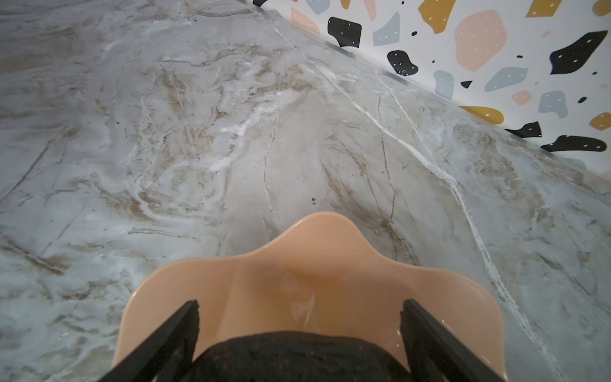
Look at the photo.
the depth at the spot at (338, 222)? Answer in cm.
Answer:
12.9 centimeters
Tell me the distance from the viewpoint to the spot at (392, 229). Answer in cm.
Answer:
20.5 centimeters
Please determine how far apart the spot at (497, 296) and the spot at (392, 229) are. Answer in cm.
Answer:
10.3 centimeters
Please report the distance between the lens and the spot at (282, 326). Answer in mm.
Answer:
144 millimeters
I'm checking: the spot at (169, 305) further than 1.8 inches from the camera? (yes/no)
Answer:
yes
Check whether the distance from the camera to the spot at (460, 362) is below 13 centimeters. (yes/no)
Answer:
yes
